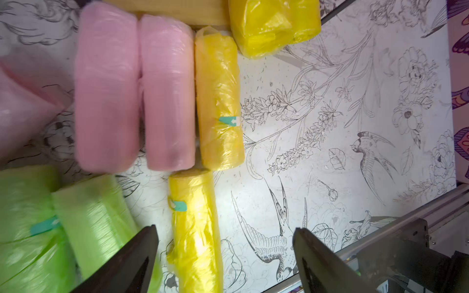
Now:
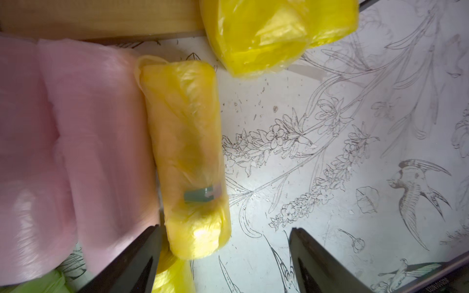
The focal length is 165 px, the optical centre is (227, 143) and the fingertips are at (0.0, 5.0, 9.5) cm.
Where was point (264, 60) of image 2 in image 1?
[265, 47]
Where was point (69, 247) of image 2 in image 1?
[134, 159]
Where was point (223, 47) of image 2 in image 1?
[244, 31]
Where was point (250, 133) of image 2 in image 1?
[254, 99]
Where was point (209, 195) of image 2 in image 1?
[233, 122]
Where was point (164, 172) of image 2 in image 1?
[204, 106]
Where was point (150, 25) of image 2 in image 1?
[197, 19]
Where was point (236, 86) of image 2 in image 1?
[245, 65]
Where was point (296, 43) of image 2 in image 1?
[286, 34]
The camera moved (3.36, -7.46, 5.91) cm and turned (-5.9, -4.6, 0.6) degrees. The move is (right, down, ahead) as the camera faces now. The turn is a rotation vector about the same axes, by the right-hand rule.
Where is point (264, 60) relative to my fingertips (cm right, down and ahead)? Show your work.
Same point in image 1: (265, 47)
Lens distortion: small, but non-square pixels can throw off triangulation
Depth by eye ≈ 11.7 cm
Right of the camera ≈ 2.7 cm
Down from the camera ≈ -5.5 cm
From the fingertips = (right, down, depth) - fingertips = (2.7, -5.5, 11.7) - (0.0, 5.0, 9.5) = (2.7, -10.5, 2.2) cm
Is that point where the fingertips would close? no
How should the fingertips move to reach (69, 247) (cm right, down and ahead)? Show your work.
Same point in image 1: (134, 159)
Lens distortion: small
Corrected for the turn = (134, 159) rotated by (5.9, 4.6, -0.6) degrees = (151, 143)
Shift in y = 143 - 247 = -104 px
Pixels from centre = 143 - 143 = 0 px
Depth = (focal length × move down - pixels from centre × move ahead) / shift = (165 × (-7.46) - 0 × 5.91) / (-104) = (-1230.9 - 0) / (-104) = -1230.9 / (-104) = 11.8 cm
Right of the camera ≈ -11.3 cm
Down from the camera ≈ 7.0 cm
From the fingertips = (right, down, depth) - fingertips = (-11.3, 7.0, 11.8) - (0.0, 5.0, 9.5) = (-11.3, 2.0, 2.3) cm
Is that point where the fingertips would close? no
